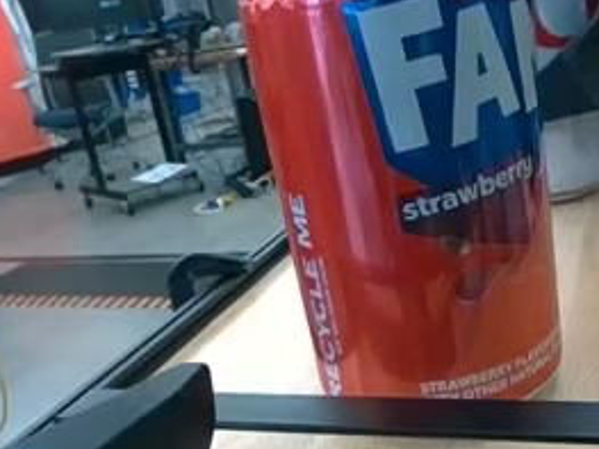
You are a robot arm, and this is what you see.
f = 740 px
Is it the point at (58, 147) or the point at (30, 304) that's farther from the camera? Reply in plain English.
The point at (58, 147) sits farther back.
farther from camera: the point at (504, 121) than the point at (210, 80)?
no
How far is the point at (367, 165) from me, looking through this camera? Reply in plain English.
It's 18.0 centimetres away.
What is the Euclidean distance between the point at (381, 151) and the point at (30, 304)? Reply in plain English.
roughly 367.1 centimetres
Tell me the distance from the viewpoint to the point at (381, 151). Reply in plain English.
17.8 centimetres from the camera.
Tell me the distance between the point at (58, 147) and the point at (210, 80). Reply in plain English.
Somewhere around 128.4 centimetres.
